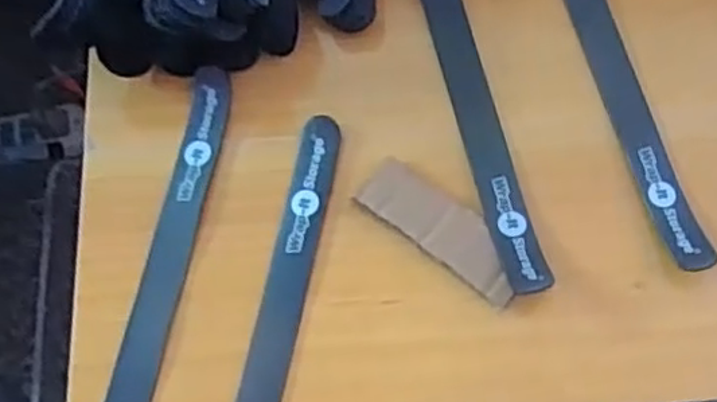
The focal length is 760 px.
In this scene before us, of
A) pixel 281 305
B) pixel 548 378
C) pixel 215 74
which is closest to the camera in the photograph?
pixel 548 378

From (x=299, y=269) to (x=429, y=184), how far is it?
0.072 meters

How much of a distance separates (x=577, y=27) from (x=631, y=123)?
6.0 centimetres

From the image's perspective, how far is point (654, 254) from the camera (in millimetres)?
327

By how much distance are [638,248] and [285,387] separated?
17.1cm

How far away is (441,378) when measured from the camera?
331 mm

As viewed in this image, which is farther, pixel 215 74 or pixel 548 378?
pixel 215 74

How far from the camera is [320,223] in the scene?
0.372 metres

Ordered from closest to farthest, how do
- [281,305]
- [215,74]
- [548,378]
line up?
[548,378] < [281,305] < [215,74]

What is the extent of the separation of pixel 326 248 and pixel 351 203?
24mm

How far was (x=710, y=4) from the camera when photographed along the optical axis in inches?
14.72

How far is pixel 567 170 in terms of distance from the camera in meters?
0.353

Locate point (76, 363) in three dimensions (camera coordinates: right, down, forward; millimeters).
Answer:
(-123, 75, 374)

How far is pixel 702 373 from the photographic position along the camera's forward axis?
0.301 meters

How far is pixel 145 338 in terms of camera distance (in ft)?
1.222

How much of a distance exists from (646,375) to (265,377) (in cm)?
16.9

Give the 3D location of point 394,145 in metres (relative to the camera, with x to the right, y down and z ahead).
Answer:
(0.019, -0.026, 0.380)

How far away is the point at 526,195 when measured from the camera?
0.353m

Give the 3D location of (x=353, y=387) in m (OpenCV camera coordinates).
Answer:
(-0.002, 0.083, 0.339)

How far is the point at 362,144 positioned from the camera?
1.262 feet

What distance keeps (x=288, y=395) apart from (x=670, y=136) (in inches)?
8.47

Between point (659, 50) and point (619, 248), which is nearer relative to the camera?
point (619, 248)
